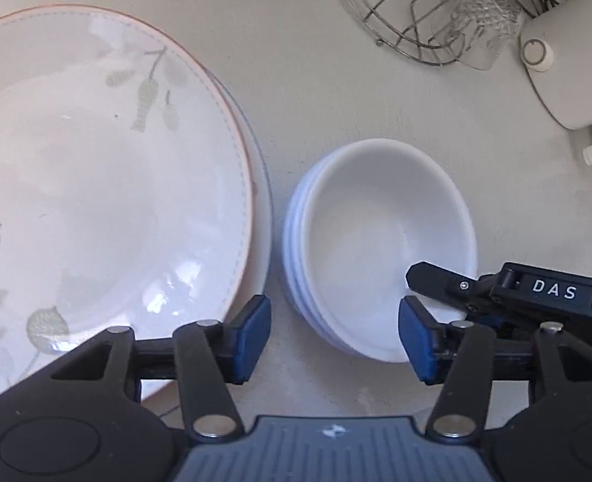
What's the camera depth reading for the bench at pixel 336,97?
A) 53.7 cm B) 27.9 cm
B)

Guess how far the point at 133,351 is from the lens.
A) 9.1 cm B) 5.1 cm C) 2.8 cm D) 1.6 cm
A)

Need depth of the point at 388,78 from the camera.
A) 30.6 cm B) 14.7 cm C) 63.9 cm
A)

